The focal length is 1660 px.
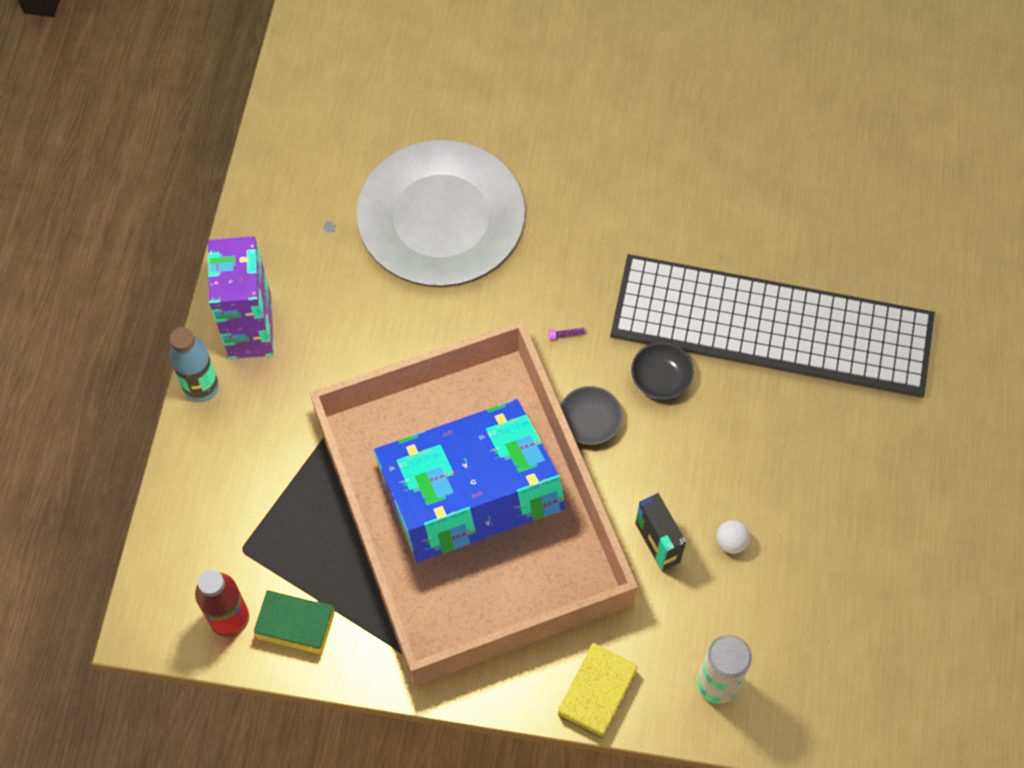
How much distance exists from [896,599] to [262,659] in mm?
817

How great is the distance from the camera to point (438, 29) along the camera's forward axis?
2519 mm

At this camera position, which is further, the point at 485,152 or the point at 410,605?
the point at 485,152

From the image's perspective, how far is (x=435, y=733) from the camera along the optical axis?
2.874 m

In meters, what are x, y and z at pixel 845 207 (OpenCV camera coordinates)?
(0.480, -0.254, 2.389)

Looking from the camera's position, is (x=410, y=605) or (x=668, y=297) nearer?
(x=410, y=605)

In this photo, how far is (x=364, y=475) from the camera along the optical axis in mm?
2213

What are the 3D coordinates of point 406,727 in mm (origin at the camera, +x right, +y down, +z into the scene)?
(-183, 595, 2878)

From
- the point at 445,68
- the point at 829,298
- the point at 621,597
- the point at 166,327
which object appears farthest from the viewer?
the point at 166,327

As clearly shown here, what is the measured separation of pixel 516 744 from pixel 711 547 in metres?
0.843

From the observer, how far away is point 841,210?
7.832 ft

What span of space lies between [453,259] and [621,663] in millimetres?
628

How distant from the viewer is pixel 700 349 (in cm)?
227.9

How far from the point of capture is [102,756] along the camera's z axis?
9.374ft

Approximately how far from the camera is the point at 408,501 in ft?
6.851

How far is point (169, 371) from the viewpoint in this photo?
316.3 centimetres

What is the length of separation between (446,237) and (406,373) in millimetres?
246

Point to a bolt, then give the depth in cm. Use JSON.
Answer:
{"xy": [565, 332], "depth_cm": 229.3}
